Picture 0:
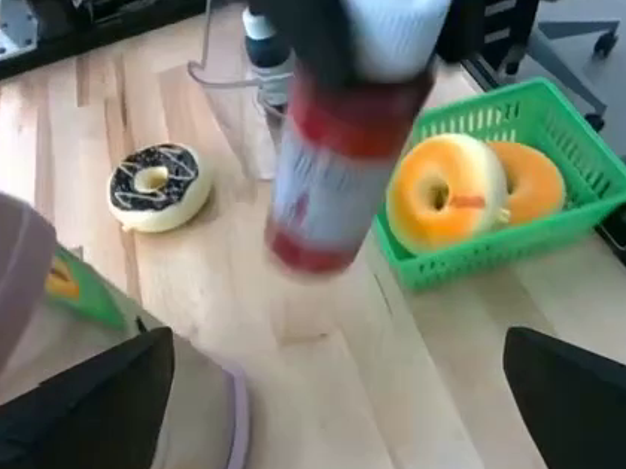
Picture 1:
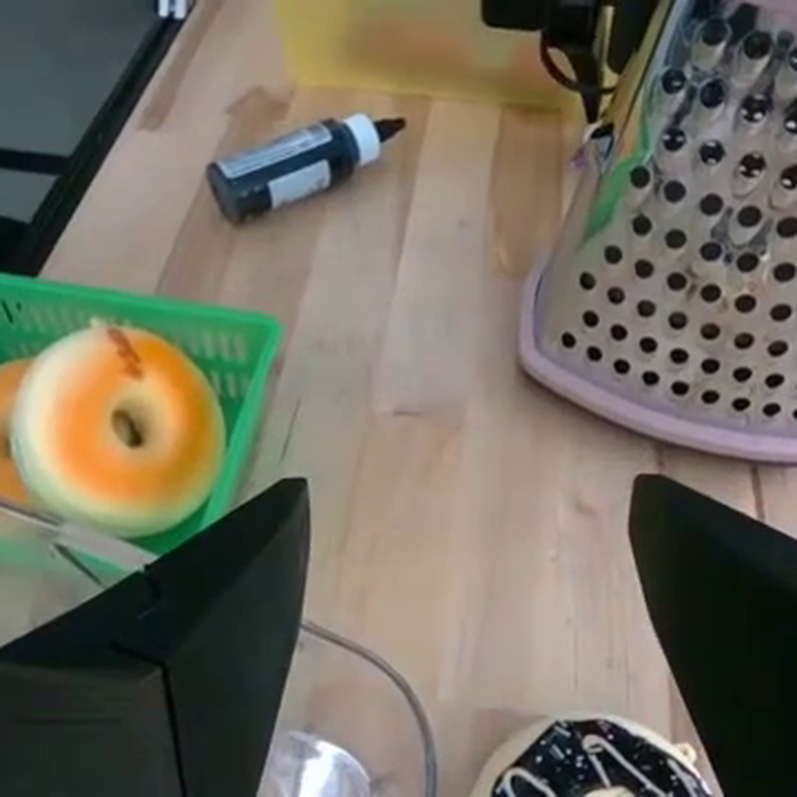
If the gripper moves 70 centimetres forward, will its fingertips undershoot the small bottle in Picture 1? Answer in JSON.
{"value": false}

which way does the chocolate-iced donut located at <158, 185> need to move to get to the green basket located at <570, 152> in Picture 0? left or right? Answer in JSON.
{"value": "right"}

